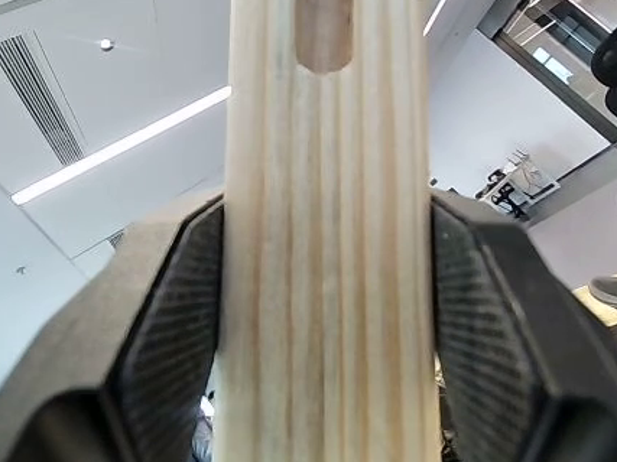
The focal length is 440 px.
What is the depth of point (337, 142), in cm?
8.7
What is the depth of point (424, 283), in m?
0.08
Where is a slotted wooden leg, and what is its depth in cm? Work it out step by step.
Position in the image: (327, 45)
Edge pixels: (227, 176), (426, 176)
Apparent size = 426 - 227 = 199 px
True size ≈ 4.0 cm
Distance = focal length * true size / apparent size = 440 * 4.0 / 199 = 8.8 cm
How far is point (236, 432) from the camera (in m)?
0.08
